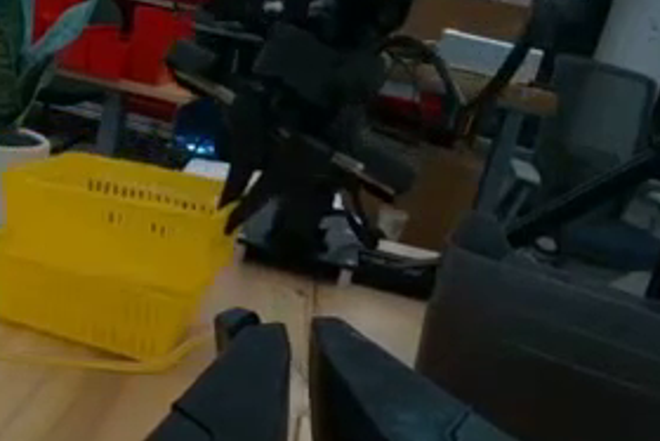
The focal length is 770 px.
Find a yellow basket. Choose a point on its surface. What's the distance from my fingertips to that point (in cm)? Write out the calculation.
Where the fingertips would meet: at (310, 359), depth ≈ 11.0 cm
Yellow basket: at (121, 218), depth ≈ 50.8 cm
Forward = object depth − fingertip depth = 50.8 − 11.0 = 39.8 cm
Right of the fingertips ≈ -8.9 cm
Down from the fingertips ≈ -2.4 cm
Straight-line distance = √(forward² + right² + down²) = √(39.8² + (-8.9)² + (-2.4)²) = 40.9 cm
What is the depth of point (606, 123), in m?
2.763
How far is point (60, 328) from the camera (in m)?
0.508
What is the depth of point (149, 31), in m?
2.221
